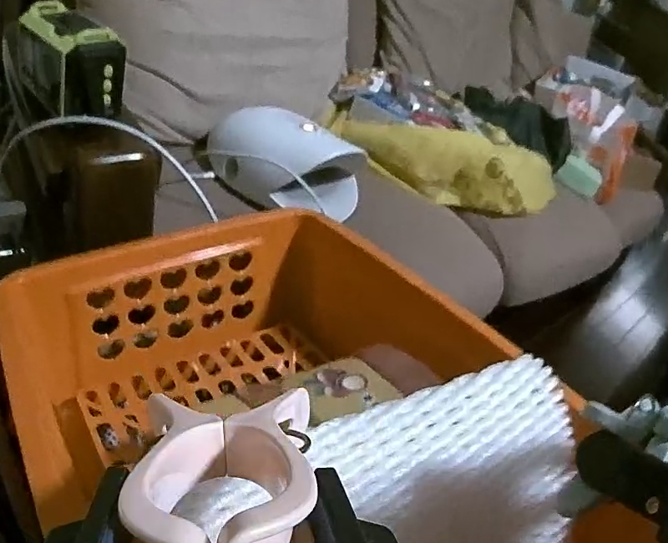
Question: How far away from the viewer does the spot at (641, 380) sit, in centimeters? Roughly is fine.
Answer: 144 cm.

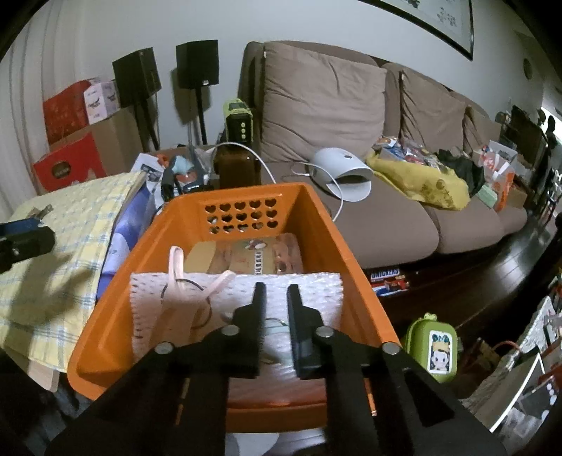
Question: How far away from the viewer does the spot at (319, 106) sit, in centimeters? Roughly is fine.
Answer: 70 cm.

